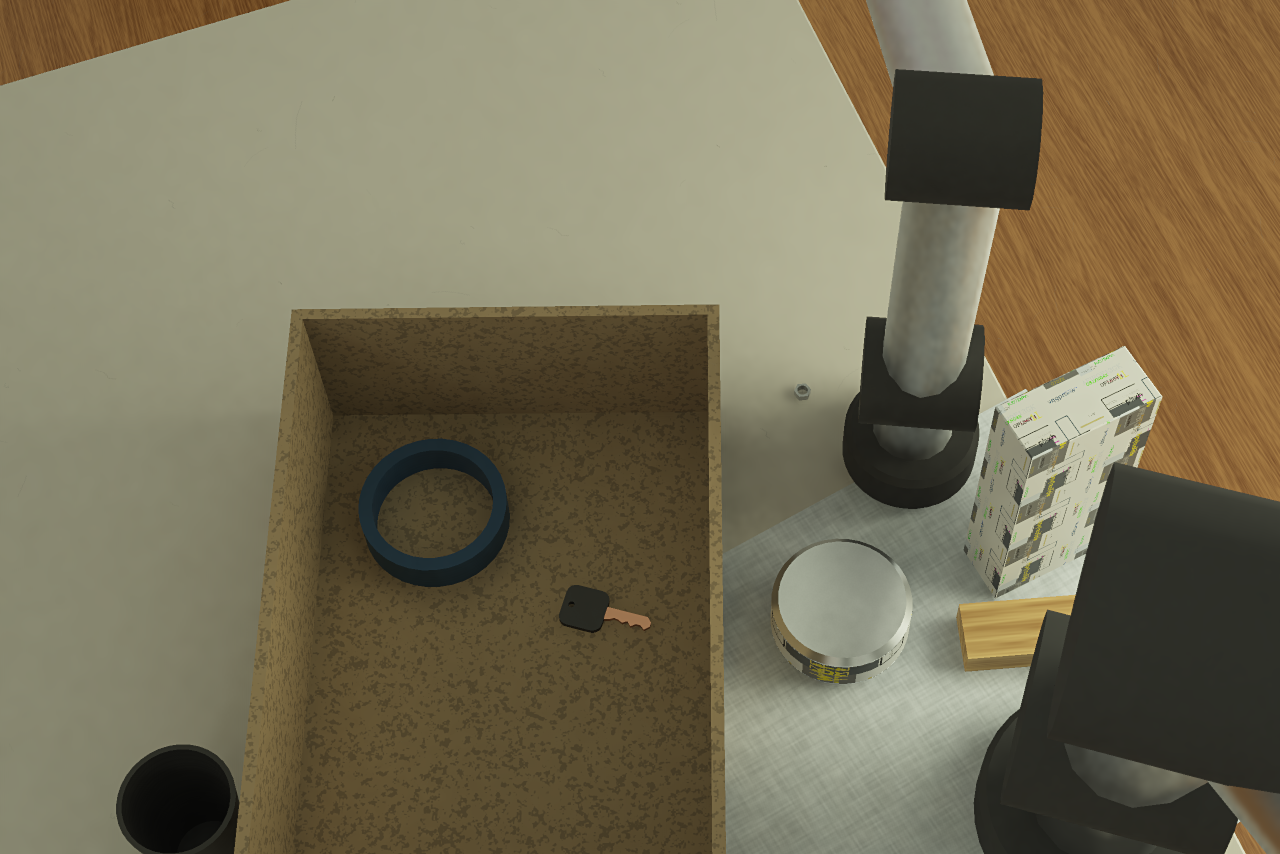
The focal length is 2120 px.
Q: Next: the spot at [1154, 448] or the can seen at [841, 611], which is closer to the camera?
A: the can seen at [841, 611]
Q: Can you tell if the cup seen at [179, 803] is more than 1.8 metres away from the camera? True or false?
A: false
Q: What's the 3D distance the cup seen at [179, 803] to the key seen at [594, 611], in m? Roughly is fine.
A: ~0.3 metres
Q: From this vantage point, how far off is the key seen at [594, 611], in m? Roughly is fine.
A: ~1.3 metres
Q: What depth does the camera see the spot at [890, 384] at, in m? Roughly is fine.
A: ~1.2 metres
